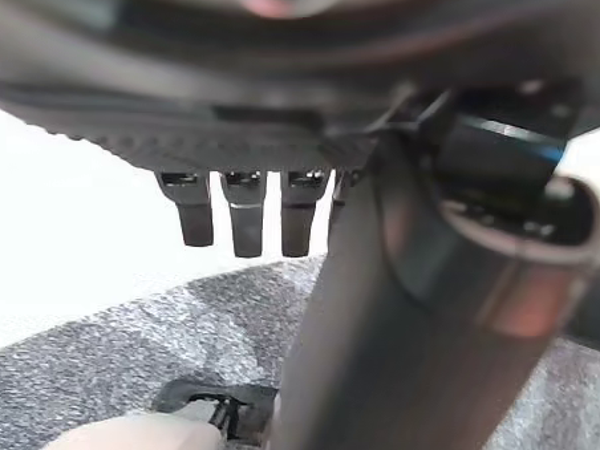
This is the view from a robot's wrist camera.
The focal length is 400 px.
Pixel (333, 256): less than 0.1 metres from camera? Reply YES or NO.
YES

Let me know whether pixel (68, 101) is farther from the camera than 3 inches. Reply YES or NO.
NO

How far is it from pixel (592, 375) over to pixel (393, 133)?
Approximately 665 millimetres.

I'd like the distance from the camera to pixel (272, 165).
About 84 millimetres from the camera.

